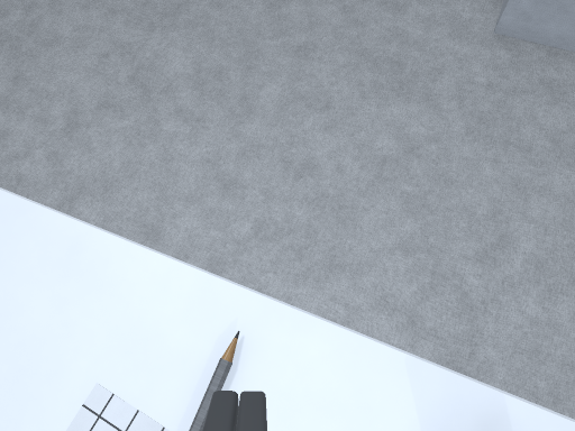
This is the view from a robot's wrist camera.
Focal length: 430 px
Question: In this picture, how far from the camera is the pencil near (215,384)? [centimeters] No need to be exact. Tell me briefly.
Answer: Close to 32 centimeters.

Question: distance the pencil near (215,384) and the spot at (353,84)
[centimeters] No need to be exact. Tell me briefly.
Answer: About 102 centimeters.

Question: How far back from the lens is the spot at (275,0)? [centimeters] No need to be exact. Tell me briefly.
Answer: Estimated at 132 centimeters.

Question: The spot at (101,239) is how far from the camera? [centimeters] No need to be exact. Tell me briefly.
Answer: 38 centimeters, roughly.

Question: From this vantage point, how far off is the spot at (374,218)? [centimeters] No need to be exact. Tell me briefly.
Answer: I'd say 103 centimeters.

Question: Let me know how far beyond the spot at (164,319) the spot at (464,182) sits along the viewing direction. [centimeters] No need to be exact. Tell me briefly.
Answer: Around 70 centimeters, I think.

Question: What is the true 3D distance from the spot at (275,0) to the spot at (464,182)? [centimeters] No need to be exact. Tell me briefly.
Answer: 79 centimeters or so.

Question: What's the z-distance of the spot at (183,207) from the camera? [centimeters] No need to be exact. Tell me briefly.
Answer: The camera is 108 centimeters from the spot at (183,207).

